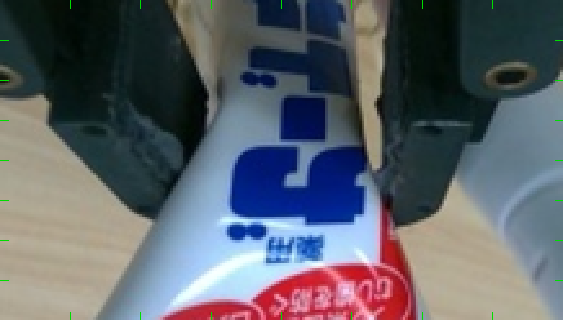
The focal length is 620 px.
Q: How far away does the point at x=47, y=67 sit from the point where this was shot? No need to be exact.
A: 7 cm
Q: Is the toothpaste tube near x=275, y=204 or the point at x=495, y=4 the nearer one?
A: the point at x=495, y=4
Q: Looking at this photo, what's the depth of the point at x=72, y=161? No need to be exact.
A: 26 cm
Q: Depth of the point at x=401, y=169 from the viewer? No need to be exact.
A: 8 cm
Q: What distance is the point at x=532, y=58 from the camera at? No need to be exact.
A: 6 cm
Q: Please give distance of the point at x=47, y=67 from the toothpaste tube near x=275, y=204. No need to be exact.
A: 3 cm
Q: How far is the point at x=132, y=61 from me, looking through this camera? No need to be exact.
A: 8 cm
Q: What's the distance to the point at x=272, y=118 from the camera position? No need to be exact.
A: 9 cm
